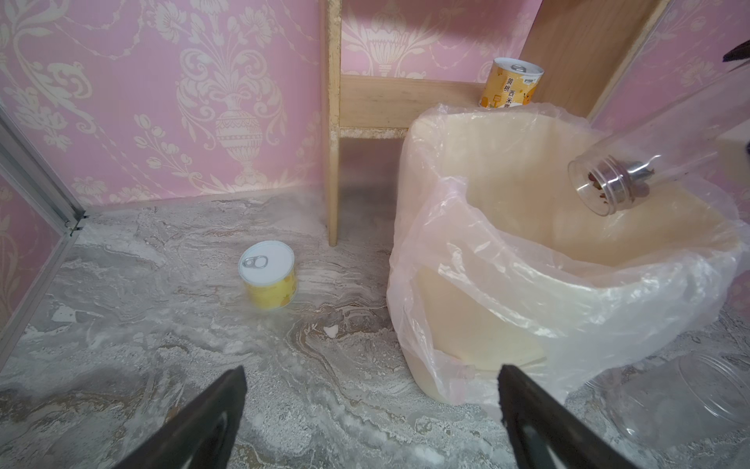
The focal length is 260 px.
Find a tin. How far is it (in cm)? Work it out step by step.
Location: (267, 276)
Edge pixels: (241, 277), (295, 272)
Apparent size = √((295 - 241)² + (277 - 272)²) = 54 px
True size ≈ 7.0 cm
Depth = focal length · true size / apparent size = 260 · 7.0 / 54 = 33.7 cm
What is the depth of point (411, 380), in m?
0.347
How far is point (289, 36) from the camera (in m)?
0.429
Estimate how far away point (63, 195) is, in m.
0.471
